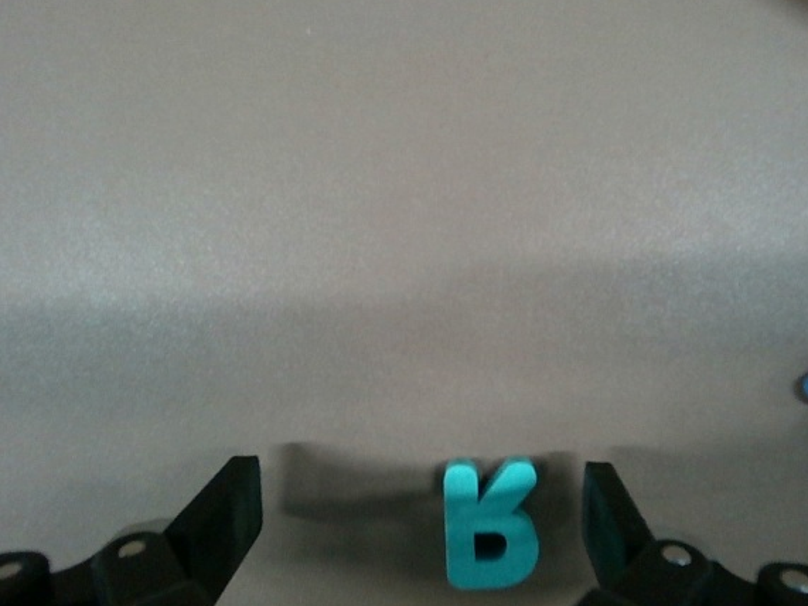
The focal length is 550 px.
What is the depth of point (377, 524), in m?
0.16
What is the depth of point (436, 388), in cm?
15.7
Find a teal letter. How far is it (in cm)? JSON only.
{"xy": [491, 537], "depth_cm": 15.3}
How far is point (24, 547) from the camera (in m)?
0.15
